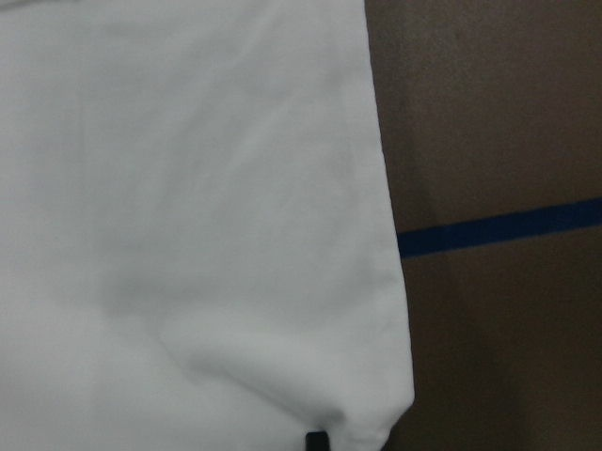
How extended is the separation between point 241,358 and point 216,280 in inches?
1.25

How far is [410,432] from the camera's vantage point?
0.526ft

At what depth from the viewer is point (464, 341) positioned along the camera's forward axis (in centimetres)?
16.0

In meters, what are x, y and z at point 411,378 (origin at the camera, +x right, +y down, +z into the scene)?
(0.039, 0.056, 0.157)

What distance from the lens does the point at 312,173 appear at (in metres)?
0.172

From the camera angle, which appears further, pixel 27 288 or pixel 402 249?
pixel 27 288

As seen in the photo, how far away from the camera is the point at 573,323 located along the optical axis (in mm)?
155

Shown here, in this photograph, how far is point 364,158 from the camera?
0.560 ft

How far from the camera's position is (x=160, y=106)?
184 millimetres

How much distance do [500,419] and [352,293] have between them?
0.069 meters

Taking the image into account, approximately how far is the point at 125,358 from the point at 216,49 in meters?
0.133

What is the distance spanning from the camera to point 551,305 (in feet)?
0.513

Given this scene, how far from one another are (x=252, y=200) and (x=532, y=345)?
0.117m

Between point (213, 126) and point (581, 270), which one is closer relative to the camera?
point (581, 270)

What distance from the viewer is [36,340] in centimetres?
18.5

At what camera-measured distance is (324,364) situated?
15.9cm

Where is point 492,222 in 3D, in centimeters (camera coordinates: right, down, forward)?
(7.1, -0.1, 16.2)

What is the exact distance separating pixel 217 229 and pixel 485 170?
106 millimetres

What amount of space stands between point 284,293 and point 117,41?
0.133 metres

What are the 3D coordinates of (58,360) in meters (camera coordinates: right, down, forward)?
(-0.102, 0.057, 0.182)

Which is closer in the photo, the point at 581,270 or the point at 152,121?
the point at 581,270
